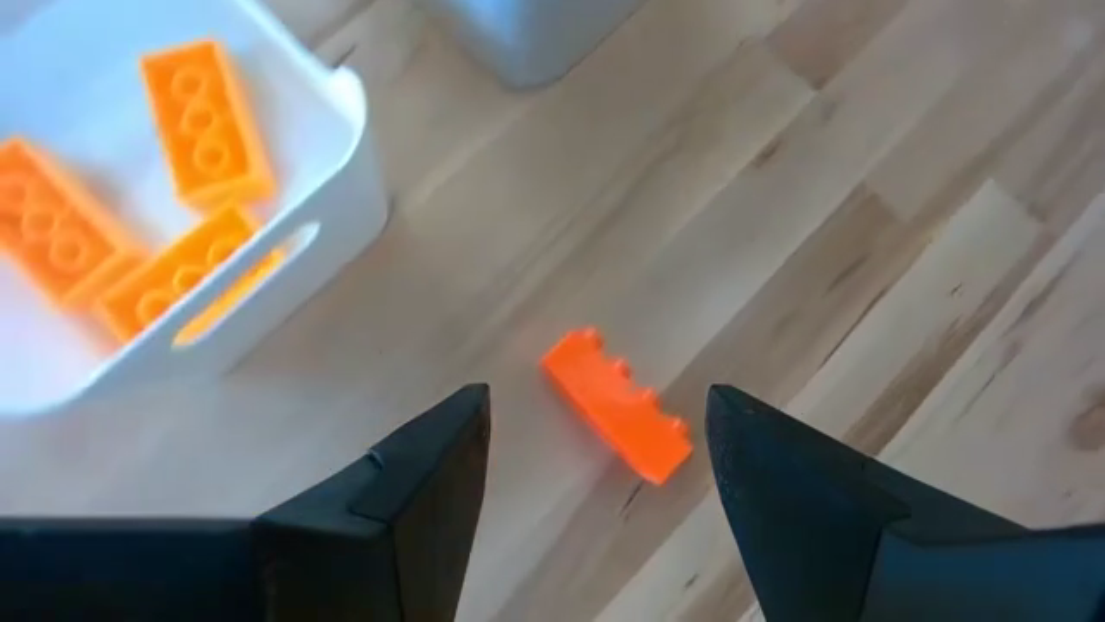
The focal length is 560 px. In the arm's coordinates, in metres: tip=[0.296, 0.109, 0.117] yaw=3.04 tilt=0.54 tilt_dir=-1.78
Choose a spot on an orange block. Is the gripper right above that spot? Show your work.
Orange block: pixel (639, 431)
Going straight down, the gripper lands at: (562, 417)
Gap right in the image ~ 0.027 m
Gap up in the image ~ -0.005 m
Image right, in the arm's axes = (cos(yaw), sin(yaw)) = (cos(3.04), sin(3.04)) = (-0.995, 0.101)
Image up, in the arm's axes = (-sin(yaw), cos(yaw)) = (-0.101, -0.995)
Move = gap right * image right + gap up * image up = 0.027 * (-0.995, 0.101) + (-0.005) * (-0.101, -0.995) = (-0.026, 0.008) m
Goal = tip + move = (0.296, 0.109) + (-0.026, 0.008) = (0.270, 0.117) m
Length of the move = sqrt((-0.026)**2 + 0.008**2) = 0.027 m
Lined up (within 0.02 m)? 0.027 >= 0.02, so no
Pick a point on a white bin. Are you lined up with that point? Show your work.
White bin: pixel (75, 42)
Going straight down, the gripper lands at: (562, 417)
Gap right in the image ~ -0.216 m
Gap up in the image ~ 0.163 m
Image right, in the arm's axes = (cos(yaw), sin(yaw)) = (cos(3.04), sin(3.04)) = (-0.995, 0.101)
Image up, in the arm's axes = (-sin(yaw), cos(yaw)) = (-0.101, -0.995)
Move = gap right * image right + gap up * image up = -0.216 * (-0.995, 0.101) + 0.163 * (-0.101, -0.995) = (0.198, -0.184) m
Goal = tip + move = (0.296, 0.109) + (0.198, -0.184) = (0.494, -0.075) m
Length of the move = sqrt(0.198**2 + (-0.184)**2) = 0.270 m
Lined up (within 0.02 m)? 0.270 >= 0.02, so no
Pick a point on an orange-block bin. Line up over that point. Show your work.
Orange-block bin: pixel (75, 251)
Going straight down, the gripper lands at: (562, 417)
Gap right in the image ~ -0.192 m
Gap up in the image ~ 0.064 m
Image right, in the arm's axes = (cos(yaw), sin(yaw)) = (cos(3.04), sin(3.04)) = (-0.995, 0.101)
Image up, in the arm's axes = (-sin(yaw), cos(yaw)) = (-0.101, -0.995)
Move = gap right * image right + gap up * image up = -0.192 * (-0.995, 0.101) + 0.064 * (-0.101, -0.995) = (0.185, -0.083) m
Goal = tip + move = (0.296, 0.109) + (0.185, -0.083) = (0.481, 0.026) m
Length of the move = sqrt(0.185**2 + (-0.083)**2) = 0.203 m
Lined up before the move (within 0.02 m)? 0.203 >= 0.02, so no
